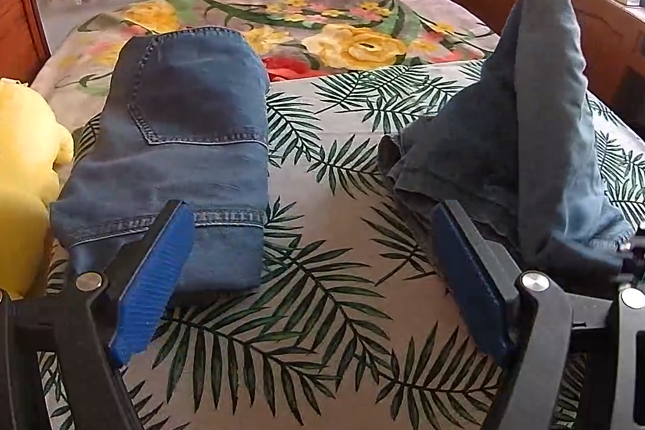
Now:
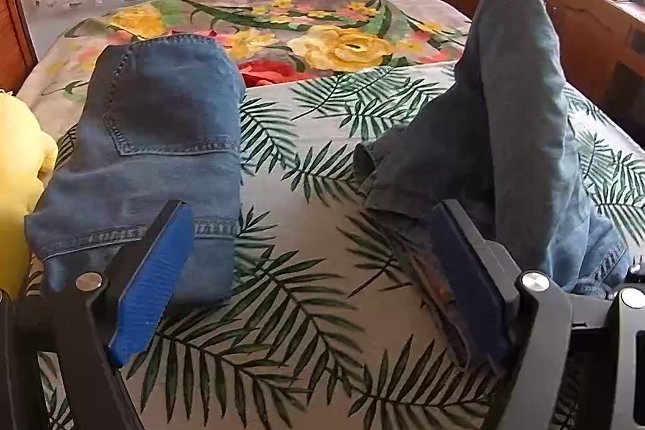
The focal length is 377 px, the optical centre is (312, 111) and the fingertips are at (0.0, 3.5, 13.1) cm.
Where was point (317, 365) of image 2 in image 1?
[345, 352]
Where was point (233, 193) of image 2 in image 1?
[261, 183]
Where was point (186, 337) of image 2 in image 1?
[213, 326]
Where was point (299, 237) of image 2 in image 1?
[326, 227]
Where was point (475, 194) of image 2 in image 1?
[500, 182]
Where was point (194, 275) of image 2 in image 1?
[222, 264]
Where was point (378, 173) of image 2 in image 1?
[407, 158]
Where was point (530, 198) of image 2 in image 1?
[553, 190]
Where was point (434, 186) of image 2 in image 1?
[460, 174]
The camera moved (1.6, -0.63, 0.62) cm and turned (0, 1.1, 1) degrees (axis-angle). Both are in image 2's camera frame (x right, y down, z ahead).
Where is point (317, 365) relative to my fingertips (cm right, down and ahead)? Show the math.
In image 1: (345, 352)
Lens distortion: too large to triangulate
Estimated depth: about 18.9 cm
Right of the camera: about 0.3 cm
Down from the camera: about 15.3 cm
Offset = (right, down, depth) - fingertips = (0.3, 15.3, 18.9) - (0.0, 3.5, 13.1) = (0.3, 11.8, 5.8) cm
Between the fingers? no
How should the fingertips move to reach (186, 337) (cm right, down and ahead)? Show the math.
In image 1: (213, 326)
Lens distortion: too large to triangulate
Estimated depth: about 19.7 cm
Right of the camera: about -8.0 cm
Down from the camera: about 14.3 cm
Offset = (right, down, depth) - fingertips = (-8.0, 14.3, 19.7) - (0.0, 3.5, 13.1) = (-8.0, 10.8, 6.6) cm
Between the fingers? no
